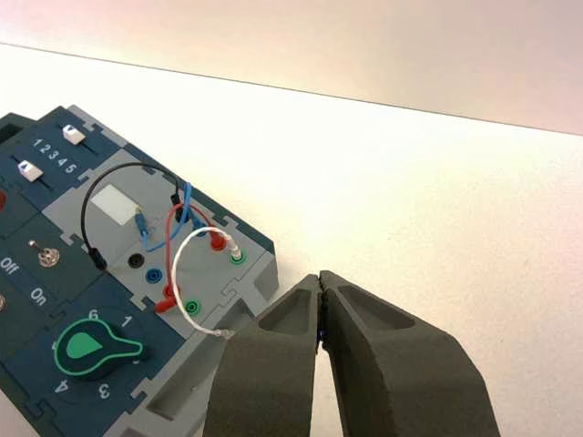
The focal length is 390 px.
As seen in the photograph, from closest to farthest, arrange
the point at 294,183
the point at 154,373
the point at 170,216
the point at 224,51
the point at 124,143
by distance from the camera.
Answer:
the point at 154,373, the point at 170,216, the point at 124,143, the point at 294,183, the point at 224,51

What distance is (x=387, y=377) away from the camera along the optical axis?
0.234 feet

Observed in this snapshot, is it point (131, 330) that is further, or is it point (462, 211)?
point (462, 211)

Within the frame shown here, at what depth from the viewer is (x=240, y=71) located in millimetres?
564

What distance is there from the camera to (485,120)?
1.716 feet

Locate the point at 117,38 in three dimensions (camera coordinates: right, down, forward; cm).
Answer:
(-25.9, -26.8, 57.4)

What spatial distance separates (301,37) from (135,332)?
1.306 feet

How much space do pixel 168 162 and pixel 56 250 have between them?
0.193 m

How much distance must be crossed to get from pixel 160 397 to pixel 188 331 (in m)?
0.050

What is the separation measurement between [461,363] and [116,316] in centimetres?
30.1

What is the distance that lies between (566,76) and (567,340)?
30.1 centimetres

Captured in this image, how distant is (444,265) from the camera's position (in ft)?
1.375

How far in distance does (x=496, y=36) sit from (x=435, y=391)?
47.8 cm

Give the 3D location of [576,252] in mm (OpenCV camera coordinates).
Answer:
(316, 38, 421)

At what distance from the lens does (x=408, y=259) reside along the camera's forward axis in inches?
16.68

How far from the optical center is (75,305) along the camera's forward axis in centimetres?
31.9

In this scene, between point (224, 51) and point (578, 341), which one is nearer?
point (578, 341)

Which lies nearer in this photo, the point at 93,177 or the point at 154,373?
the point at 154,373

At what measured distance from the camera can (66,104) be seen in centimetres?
56.2

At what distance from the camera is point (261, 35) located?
0.507 meters

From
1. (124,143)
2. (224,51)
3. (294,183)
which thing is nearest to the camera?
(124,143)

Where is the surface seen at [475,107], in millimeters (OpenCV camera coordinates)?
(247, -149, 512)

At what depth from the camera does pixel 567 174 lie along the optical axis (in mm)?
474
